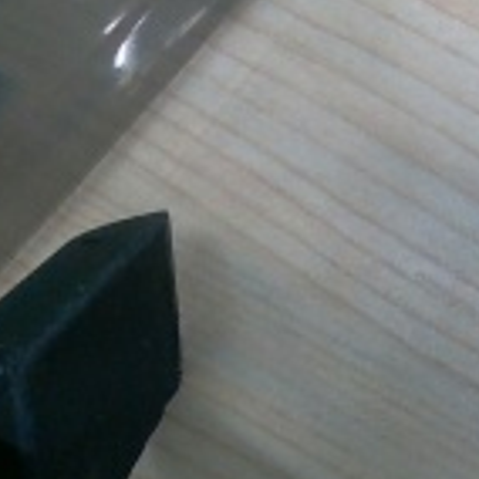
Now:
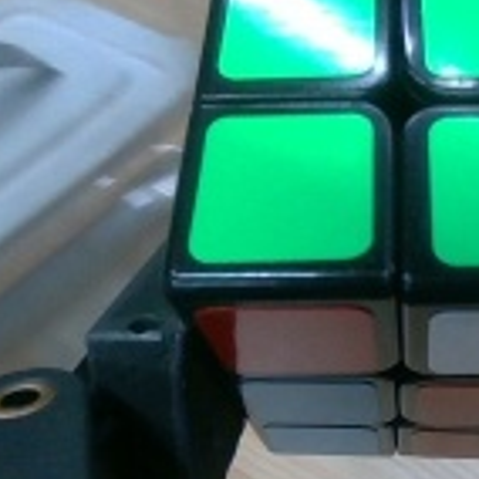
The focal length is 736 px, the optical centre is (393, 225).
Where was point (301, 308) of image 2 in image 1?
moved
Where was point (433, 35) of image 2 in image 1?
out of view
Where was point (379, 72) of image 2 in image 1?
out of view
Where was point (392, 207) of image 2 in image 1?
moved
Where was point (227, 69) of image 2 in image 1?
out of view
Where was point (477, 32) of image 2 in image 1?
out of view
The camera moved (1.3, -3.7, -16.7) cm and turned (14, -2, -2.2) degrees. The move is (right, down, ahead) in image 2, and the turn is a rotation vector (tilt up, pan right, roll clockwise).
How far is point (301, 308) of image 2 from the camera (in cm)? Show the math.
Same point in image 1: it moved, so can't triangulate
Depth ≈ 6.7 cm
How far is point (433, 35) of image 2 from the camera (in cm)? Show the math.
Same point in image 1: out of view, so can't triangulate
Depth ≈ 7.5 cm
